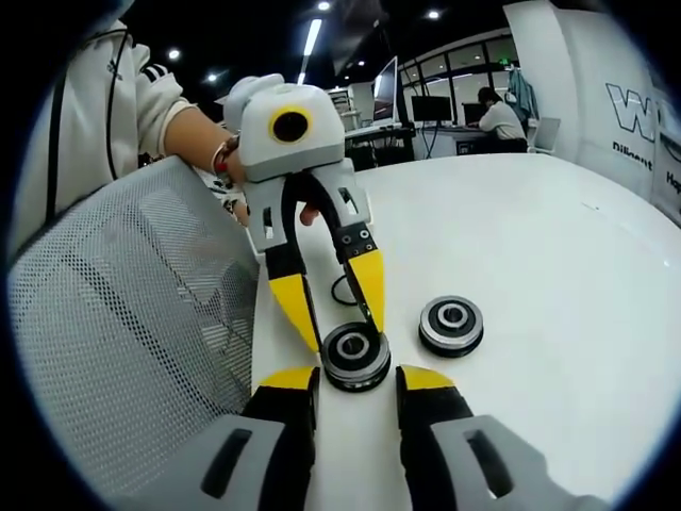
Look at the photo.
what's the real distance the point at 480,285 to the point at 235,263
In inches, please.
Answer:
10.2
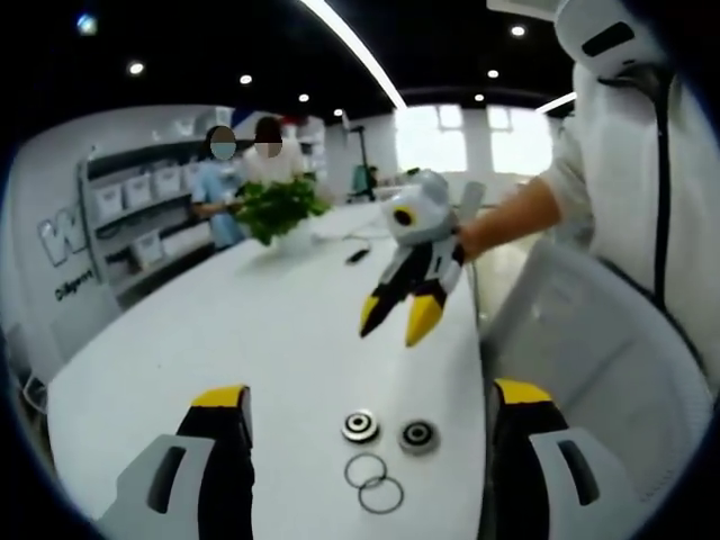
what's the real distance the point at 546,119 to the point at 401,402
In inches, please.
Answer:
237.5
